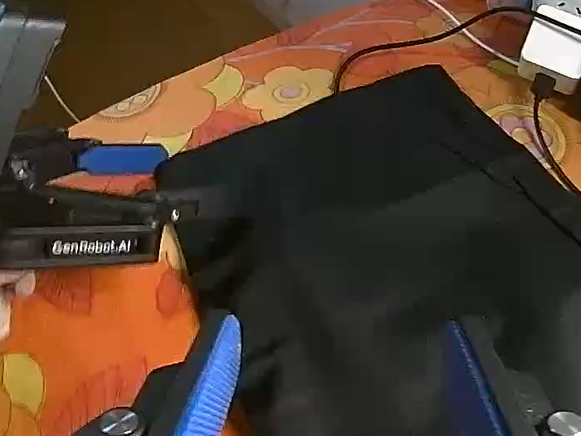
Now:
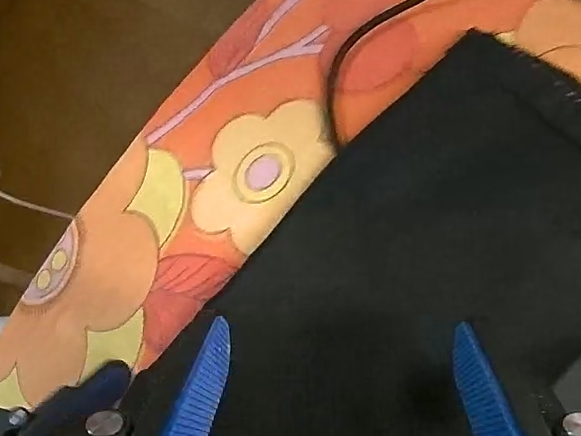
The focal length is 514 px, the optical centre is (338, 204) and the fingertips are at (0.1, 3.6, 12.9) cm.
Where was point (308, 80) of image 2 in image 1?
[333, 62]
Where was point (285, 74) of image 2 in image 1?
[321, 56]
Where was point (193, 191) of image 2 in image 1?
[247, 89]
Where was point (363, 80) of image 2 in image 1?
[362, 70]
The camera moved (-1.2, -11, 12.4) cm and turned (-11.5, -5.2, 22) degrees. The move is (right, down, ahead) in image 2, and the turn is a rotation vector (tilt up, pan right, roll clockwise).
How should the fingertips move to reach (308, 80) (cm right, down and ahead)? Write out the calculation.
In image 1: (333, 62)
Lens distortion: small
Without the rotation = (333, 62) rotated by (11.5, 5.2, -22) degrees = (302, -50)
Shift in y = -50 - 80 = -130 px
Pixels from centre = -50 - 204 = -254 px
Depth = (focal length * move down - pixels from centre * move ahead) / shift = (514 * (-11) - (-254) * 12.4) / (-130) = (-5654 - (-3149.6)) / (-130) = -2504.4 / (-130) = 19.3 cm
Right of the camera = (x - centre x) * depth / focal length = (308 - 338) * 19.3 / 514 = -1.1 cm
Down from the camera = (y - centre y) * depth / focal length = (80 - 204) * 19.3 / 514 = -4.7 cm
From the fingertips = (right, down, depth) - fingertips = (-1.1, -4.7, 19.3) - (0.1, 3.6, 12.9) = (-1.2, -8.3, 6.4) cm
Is that point where the fingertips would close? no
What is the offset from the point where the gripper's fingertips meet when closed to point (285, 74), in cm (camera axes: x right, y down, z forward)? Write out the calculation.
In image 1: (321, 56)
Lens distortion: small
Without the rotation = (321, 56) rotated by (11.5, 5.2, -22) degrees = (288, -51)
Shift in y = -51 - 74 = -125 px
Pixels from centre = -51 - 204 = -255 px
Depth = (focal length * move down - pixels from centre * move ahead) / shift = (514 * (-11) - (-255) * 12.4) / (-125) = (-5654 - (-3162)) / (-125) = -2492 / (-125) = 19.9 cm
Right of the camera: about -2.1 cm
Down from the camera: about -5.2 cm
From the fingertips = (right, down, depth) - fingertips = (-2.1, -5.2, 19.9) - (0.1, 3.6, 12.9) = (-2.2, -8.8, 7.0) cm
Is that point where the fingertips would close? no
